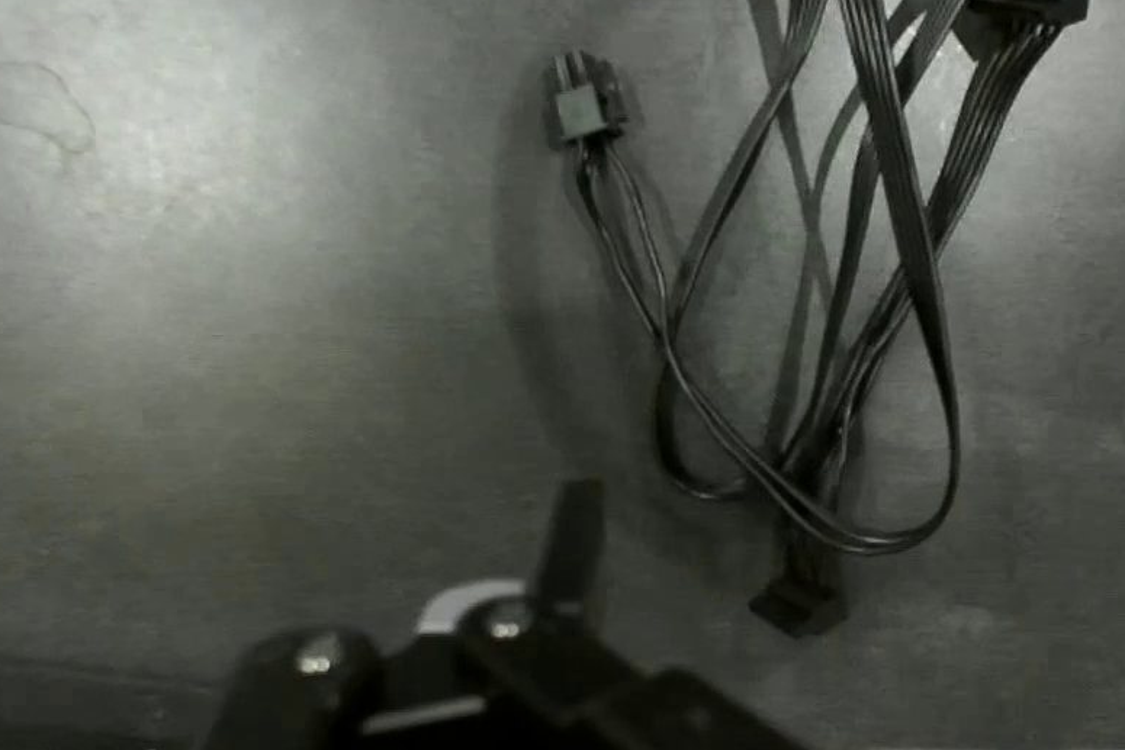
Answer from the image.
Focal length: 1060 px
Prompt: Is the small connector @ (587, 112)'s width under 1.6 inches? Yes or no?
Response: Yes

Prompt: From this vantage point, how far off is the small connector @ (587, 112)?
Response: It's about 10.3 inches away.

